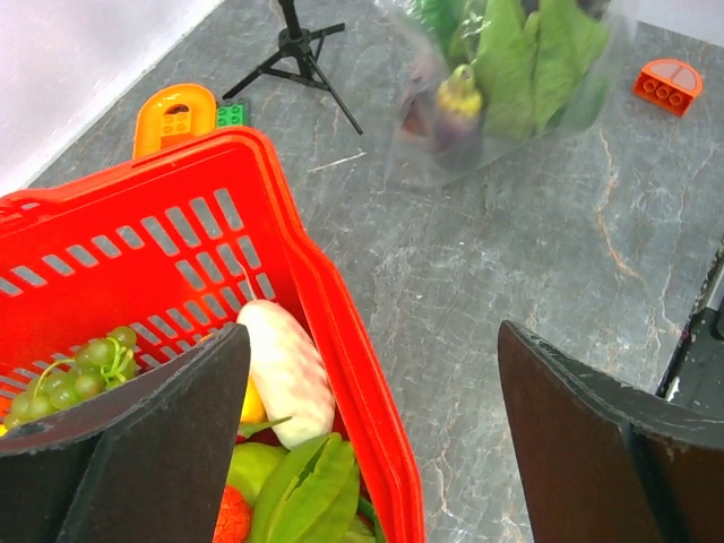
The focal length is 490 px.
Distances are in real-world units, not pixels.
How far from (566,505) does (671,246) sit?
46.6cm

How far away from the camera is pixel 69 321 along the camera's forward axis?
35.1 centimetres

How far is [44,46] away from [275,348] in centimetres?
48.6

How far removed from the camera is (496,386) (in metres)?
0.434

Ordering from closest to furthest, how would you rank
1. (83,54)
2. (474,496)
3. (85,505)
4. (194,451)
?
(85,505) → (194,451) → (474,496) → (83,54)

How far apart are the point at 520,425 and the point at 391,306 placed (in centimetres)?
35.6

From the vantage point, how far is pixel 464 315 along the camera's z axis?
0.466 meters

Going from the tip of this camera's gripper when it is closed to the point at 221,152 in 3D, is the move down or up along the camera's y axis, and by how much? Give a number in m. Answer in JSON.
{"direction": "up", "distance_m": 0.086}

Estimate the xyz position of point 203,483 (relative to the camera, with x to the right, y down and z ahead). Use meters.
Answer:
(-0.035, 0.047, 0.109)

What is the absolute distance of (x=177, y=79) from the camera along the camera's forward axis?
2.122 feet

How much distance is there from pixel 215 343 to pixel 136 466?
0.046 metres

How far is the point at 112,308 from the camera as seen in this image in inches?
13.96

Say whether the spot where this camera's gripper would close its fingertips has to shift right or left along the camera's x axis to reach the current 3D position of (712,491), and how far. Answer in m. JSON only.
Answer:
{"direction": "right", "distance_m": 0.036}

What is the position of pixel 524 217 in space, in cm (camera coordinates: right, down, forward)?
(16.9, -5.6, 50.2)

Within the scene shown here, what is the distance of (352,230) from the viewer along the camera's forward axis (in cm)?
51.9

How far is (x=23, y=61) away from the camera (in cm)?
56.0

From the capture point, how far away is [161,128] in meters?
0.571

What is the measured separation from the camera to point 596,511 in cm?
8.0

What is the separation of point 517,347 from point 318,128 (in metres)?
0.505

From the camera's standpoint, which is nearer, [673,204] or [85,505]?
[85,505]

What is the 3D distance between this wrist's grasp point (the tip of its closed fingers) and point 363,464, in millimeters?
78

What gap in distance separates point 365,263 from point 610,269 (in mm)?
240

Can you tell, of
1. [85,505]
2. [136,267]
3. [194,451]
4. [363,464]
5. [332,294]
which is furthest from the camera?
[136,267]

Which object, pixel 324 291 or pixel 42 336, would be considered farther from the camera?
pixel 42 336

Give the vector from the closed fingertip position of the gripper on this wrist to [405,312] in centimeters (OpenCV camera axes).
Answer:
(3.9, 2.1, 32.4)

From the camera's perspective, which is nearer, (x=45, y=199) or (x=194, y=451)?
(x=194, y=451)

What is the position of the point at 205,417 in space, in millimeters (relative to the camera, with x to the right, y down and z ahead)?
(-35, 33, 110)
